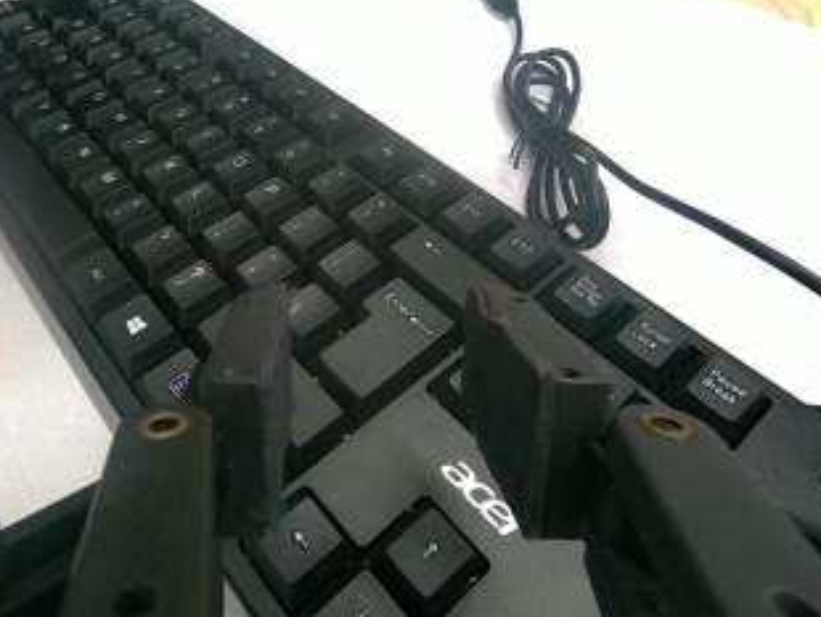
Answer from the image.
To grasp the Enter key, the gripper must open about 20 millimeters.
Based on the photo, the length of the Enter key is estimated at 35 millimeters.
The Enter key has a depth from the camera of 148 millimeters.
